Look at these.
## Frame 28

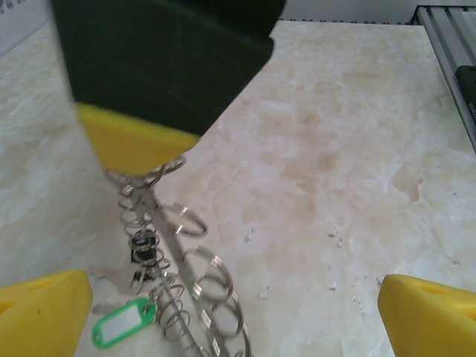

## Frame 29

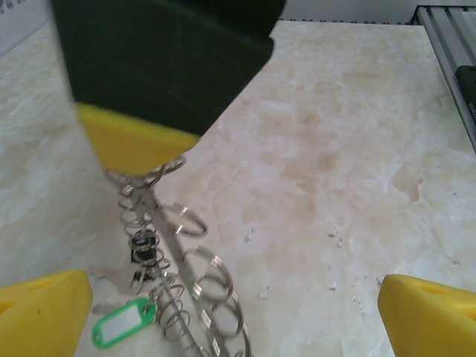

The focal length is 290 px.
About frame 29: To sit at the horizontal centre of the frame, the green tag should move right.
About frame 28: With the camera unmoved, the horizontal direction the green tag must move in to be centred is right.
